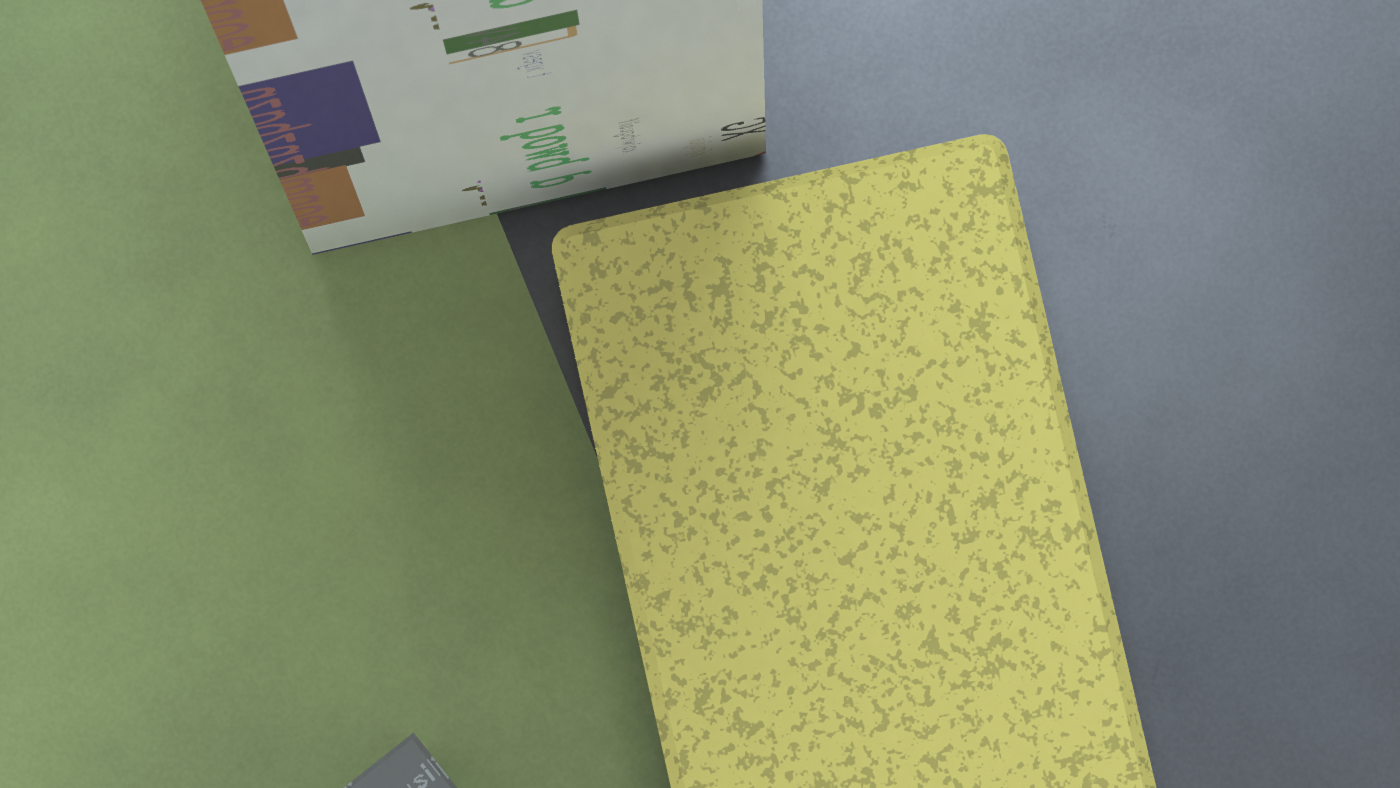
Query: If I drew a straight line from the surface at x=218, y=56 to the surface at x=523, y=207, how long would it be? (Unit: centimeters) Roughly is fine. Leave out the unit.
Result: 5
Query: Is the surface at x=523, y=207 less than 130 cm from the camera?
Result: Yes.
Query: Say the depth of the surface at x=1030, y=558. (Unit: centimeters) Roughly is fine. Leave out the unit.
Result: 94
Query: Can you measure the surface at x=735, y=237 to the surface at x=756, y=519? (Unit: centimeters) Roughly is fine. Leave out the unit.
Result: 4
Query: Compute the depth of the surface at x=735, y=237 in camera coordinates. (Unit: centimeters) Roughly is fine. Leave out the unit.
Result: 95
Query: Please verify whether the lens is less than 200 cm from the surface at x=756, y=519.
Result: Yes.
